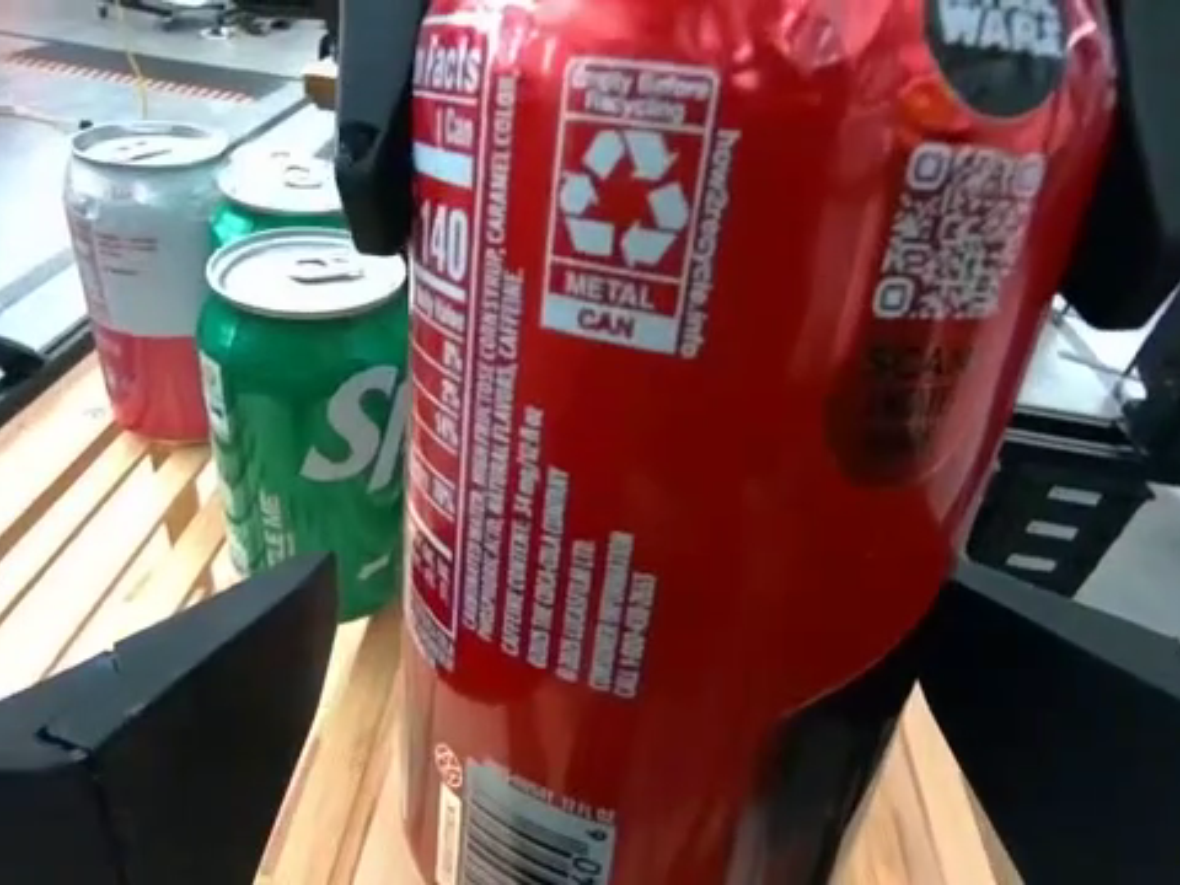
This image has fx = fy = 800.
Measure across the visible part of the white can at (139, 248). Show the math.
Actual size ≈ 12.2 cm
Opposite edges: (127, 425), (149, 124)
Size in the image = √((149 - 127)² + (425 - 124)²) = 302 px
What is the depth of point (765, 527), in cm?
6.9
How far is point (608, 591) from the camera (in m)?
0.073
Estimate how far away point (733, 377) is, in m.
0.064
